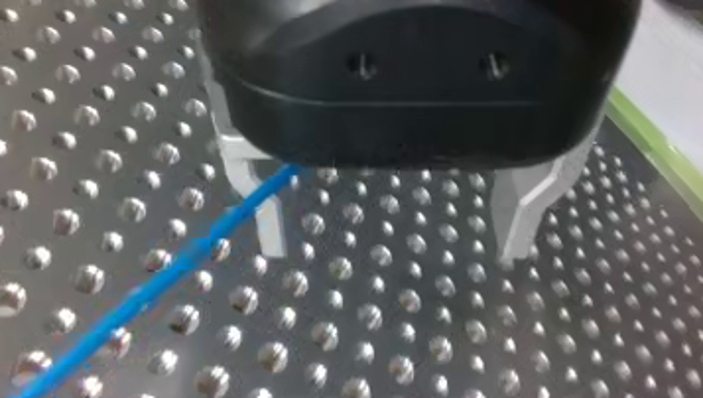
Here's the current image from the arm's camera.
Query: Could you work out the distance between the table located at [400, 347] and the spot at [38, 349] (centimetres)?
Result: 10.8
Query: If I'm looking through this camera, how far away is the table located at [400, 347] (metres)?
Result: 0.200
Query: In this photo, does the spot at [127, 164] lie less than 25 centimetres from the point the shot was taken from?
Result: Yes.
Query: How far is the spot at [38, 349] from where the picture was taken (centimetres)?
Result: 14.9
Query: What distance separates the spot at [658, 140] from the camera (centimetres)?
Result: 40.3
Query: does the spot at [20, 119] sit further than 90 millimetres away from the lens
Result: Yes.
